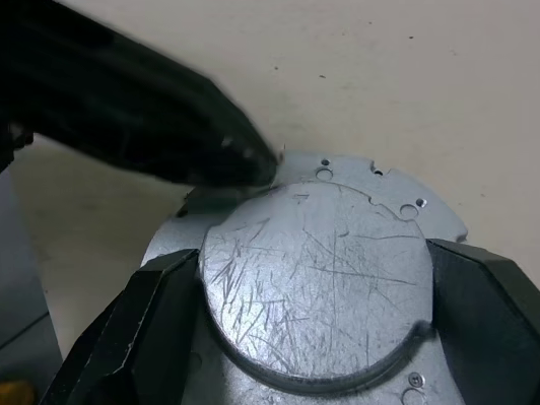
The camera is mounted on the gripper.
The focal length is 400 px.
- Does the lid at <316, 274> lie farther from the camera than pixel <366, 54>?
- No.
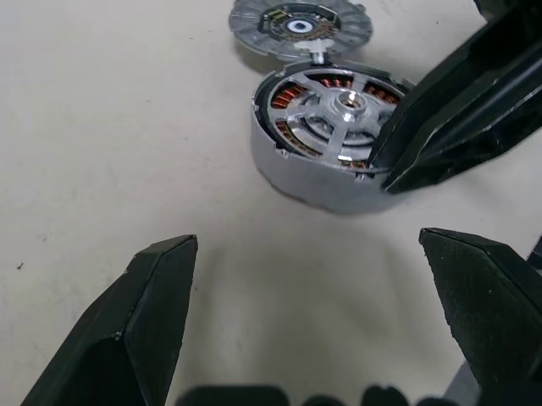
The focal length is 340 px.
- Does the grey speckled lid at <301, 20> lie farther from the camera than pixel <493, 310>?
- Yes.
